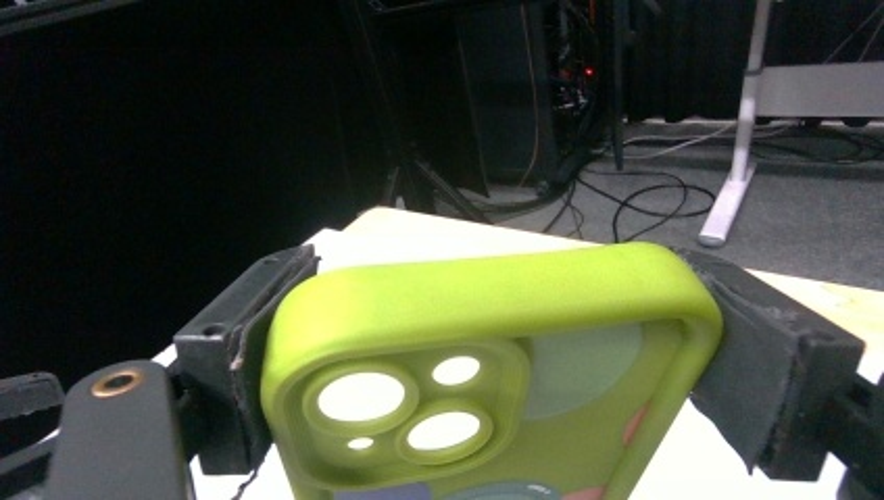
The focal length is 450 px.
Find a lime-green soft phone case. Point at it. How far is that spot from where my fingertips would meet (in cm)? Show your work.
Where the fingertips would meet: pixel (476, 275), depth ≈ 11.2 cm
Lime-green soft phone case: pixel (476, 378), depth ≈ 7.4 cm
Forward = object depth - fingertip depth = 7.4 - 11.2 = -3.8 cm
Right of the fingertips ≈ -0.3 cm
Down from the fingertips ≈ 1.5 cm
Distance = sqrt(forward^2 + right^2 + down^2) = sqrt((-3.8)^2 + (-0.3)^2 + 1.5^2) = 4.1 cm
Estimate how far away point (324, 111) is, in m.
1.370
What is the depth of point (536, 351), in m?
0.073
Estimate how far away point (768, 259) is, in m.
1.264
